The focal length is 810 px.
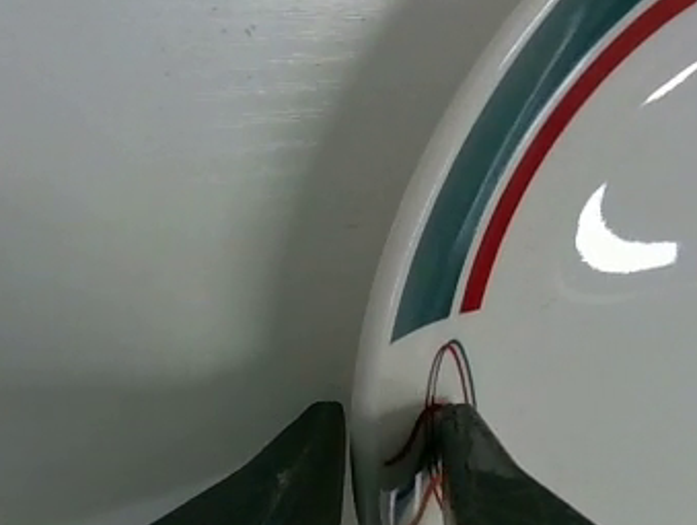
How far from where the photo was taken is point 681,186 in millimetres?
153

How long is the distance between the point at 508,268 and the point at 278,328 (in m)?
0.04

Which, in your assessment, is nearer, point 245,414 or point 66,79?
point 66,79

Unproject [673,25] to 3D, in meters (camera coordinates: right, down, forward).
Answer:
(0.056, -0.041, 0.137)

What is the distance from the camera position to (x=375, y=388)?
0.14 meters

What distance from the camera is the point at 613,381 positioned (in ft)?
0.55

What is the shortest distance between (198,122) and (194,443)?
5.3 centimetres

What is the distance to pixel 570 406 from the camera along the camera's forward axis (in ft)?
0.54

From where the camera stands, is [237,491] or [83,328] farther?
[83,328]

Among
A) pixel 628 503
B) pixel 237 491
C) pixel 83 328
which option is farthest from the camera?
pixel 628 503

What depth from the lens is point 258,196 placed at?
0.412 ft

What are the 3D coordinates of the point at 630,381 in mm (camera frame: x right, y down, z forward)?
(61, 25, 168)

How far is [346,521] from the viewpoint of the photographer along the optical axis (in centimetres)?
15.8

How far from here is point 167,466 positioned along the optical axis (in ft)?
0.44

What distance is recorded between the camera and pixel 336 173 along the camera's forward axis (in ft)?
0.42

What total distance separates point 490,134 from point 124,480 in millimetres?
82

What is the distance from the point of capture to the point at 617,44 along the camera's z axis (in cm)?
13.4

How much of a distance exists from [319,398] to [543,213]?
5.3 centimetres

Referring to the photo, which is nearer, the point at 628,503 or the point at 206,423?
the point at 206,423

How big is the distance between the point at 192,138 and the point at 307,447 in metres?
0.05

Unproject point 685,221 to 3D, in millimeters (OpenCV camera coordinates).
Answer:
(67, -9, 157)

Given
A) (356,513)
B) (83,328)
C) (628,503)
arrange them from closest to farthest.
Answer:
1. (83,328)
2. (356,513)
3. (628,503)
